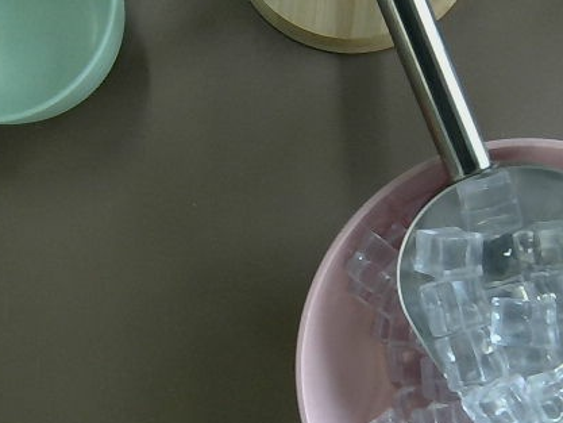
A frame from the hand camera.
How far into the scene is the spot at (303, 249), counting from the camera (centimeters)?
37.1 cm from the camera.
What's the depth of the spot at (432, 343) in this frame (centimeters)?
The depth is 27.2 cm.
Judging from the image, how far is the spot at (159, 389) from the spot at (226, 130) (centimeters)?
That's roughly 16.1 cm.
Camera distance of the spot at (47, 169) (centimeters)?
Depth: 39.9 cm.
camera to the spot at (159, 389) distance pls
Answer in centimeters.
Estimated at 37.5 cm.
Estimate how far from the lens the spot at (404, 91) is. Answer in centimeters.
The depth is 37.2 cm.
